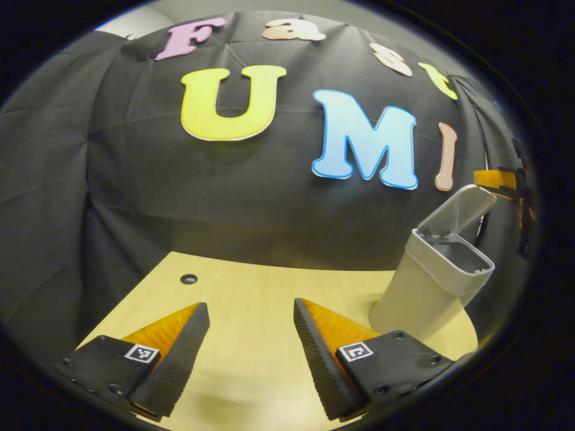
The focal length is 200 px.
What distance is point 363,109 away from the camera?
1.546 ft

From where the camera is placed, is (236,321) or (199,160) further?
(199,160)

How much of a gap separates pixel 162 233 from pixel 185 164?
12.20 inches

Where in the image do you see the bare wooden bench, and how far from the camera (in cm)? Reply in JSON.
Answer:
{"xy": [251, 294], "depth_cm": 51.8}

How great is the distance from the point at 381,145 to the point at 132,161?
2.796 ft

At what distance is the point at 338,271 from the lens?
69.3 centimetres

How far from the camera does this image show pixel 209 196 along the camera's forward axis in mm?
563

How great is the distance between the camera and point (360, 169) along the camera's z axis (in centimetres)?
52.8

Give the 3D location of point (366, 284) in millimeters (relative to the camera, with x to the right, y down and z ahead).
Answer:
(307, 282, 629)

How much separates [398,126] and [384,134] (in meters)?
0.074

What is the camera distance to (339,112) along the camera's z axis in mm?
477

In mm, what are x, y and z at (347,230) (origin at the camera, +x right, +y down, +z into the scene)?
(193, 51, 587)

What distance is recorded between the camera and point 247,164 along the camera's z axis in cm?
53.3

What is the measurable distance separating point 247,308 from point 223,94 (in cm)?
73.3

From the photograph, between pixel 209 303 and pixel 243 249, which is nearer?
pixel 209 303

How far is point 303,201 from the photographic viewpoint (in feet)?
1.828

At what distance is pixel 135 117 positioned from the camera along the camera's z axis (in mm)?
453

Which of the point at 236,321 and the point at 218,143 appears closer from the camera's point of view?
the point at 236,321

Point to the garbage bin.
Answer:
(420, 294)
